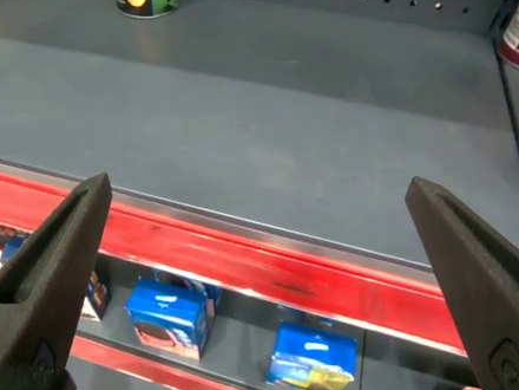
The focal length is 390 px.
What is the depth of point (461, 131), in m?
0.335
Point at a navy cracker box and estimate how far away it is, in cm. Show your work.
Location: (313, 366)
Edges: (274, 353), (354, 373)
Size in the image = sqrt((354 - 274)^2 + (373 - 353)^2) = 82 px
Real size ≈ 8.6 cm
Distance from the camera = focal length * real size / size in the image = 390 * 8.6 / 82 = 40.9 cm
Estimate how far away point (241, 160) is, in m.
0.298
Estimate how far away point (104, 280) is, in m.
0.598
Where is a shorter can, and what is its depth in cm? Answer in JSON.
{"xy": [135, 6], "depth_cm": 39.8}
